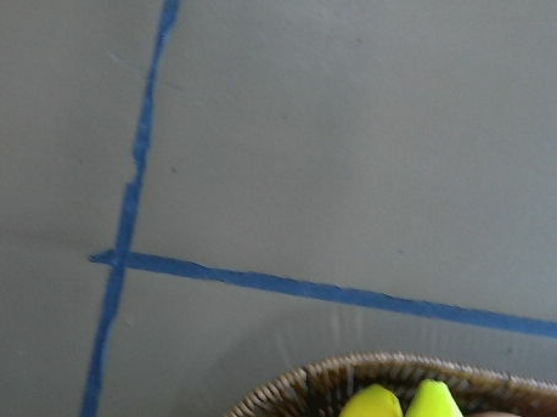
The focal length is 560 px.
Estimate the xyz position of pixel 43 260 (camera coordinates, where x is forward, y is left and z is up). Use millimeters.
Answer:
(325, 139, -31)

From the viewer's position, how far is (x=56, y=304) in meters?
0.324

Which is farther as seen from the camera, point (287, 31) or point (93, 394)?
point (287, 31)

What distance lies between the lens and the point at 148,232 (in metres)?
0.332

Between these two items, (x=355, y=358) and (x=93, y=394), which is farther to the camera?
(x=93, y=394)

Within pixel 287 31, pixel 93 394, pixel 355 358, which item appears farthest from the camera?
pixel 287 31

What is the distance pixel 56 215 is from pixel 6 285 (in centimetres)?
5.0

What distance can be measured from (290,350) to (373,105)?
158 millimetres

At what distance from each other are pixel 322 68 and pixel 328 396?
0.636 feet

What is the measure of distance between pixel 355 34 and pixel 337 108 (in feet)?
0.155

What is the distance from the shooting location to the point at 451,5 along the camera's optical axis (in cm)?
35.8

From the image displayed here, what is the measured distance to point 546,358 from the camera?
0.350m

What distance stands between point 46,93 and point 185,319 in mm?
158

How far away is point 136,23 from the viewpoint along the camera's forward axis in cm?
33.9

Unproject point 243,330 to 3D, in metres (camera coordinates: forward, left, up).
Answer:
(0.334, 0.021, -0.073)

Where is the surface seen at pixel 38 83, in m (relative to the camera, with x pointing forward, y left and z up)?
(0.331, 0.142, 0.074)

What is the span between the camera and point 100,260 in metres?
0.328

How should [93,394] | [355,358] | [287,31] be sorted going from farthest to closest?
[287,31] > [93,394] > [355,358]

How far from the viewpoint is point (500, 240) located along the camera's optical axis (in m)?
0.352

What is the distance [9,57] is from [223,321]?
0.661ft

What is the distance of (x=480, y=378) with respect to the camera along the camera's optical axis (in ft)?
0.983

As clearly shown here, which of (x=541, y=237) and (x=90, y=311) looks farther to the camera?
(x=541, y=237)

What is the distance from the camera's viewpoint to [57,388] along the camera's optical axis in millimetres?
322
